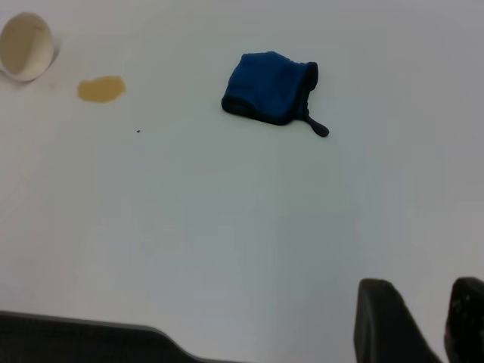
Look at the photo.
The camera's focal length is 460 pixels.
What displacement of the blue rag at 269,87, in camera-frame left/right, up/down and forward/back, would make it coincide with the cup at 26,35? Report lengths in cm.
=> left: 34.0, up: 7.7, forward: 2.9
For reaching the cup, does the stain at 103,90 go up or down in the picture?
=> up
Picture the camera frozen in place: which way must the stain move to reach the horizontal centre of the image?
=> right
